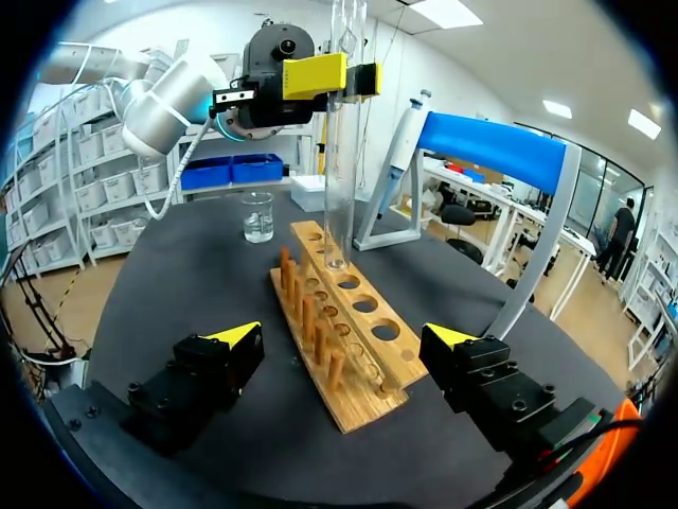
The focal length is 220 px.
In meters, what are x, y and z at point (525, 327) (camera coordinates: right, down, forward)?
(0.296, 0.129, 0.256)

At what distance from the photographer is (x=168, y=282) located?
0.893 feet

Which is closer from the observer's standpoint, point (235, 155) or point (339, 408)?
point (339, 408)

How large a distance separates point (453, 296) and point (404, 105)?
2.98m

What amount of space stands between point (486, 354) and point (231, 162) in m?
2.13

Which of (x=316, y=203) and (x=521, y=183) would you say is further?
(x=521, y=183)

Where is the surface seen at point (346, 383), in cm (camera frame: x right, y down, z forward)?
(0.3, 12.5, 17.9)

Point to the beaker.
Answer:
(256,217)

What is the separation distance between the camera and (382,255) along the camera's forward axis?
41.4 cm

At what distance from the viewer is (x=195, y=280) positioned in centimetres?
29.0

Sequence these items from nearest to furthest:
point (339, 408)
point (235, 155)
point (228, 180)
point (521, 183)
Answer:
point (339, 408) → point (228, 180) → point (235, 155) → point (521, 183)

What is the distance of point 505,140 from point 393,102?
2.81 meters

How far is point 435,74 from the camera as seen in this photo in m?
2.38

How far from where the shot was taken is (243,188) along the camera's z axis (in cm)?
189.6

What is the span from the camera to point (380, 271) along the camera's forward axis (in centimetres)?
36.6

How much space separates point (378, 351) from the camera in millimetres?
136

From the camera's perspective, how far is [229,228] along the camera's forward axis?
449mm

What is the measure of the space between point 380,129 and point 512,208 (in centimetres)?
185.0
